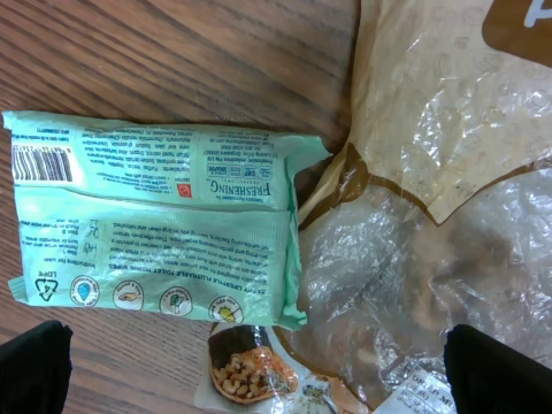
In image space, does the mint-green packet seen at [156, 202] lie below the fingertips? no
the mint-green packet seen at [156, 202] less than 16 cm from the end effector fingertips yes
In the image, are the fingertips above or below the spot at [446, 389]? above
